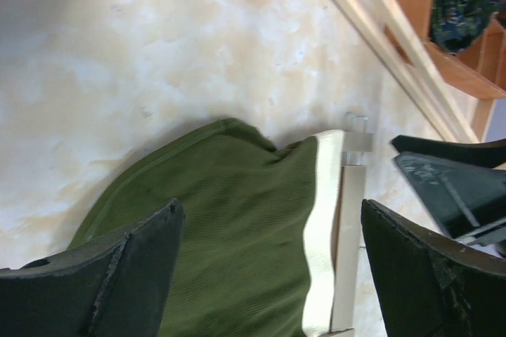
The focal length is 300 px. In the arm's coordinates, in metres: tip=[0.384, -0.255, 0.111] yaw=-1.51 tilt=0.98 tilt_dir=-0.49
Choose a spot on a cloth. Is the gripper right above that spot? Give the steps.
Cloth: at (243, 184)
Going straight down, the gripper lands at: (193, 186)
Error right in the picture ~ 0.040 m
Error up in the picture ~ -0.001 m
Picture right, in the arm's axes = (cos(yaw), sin(yaw)) = (cos(-1.51), sin(-1.51)) = (0.061, -0.998)
Picture up, in the arm's axes = (-sin(yaw), cos(yaw)) = (0.998, 0.061)
Move = error right * picture right + error up * picture up = 0.040 * (0.061, -0.998) + (-0.001) * (0.998, 0.061) = (0.001, -0.040) m
Goal = tip + move = (0.384, -0.255) + (0.001, -0.040) = (0.385, -0.295) m
Length of the move = sqrt(0.001**2 + (-0.040)**2) = 0.040 m
Lined up (within 0.02 m)? 0.040 >= 0.02, so no
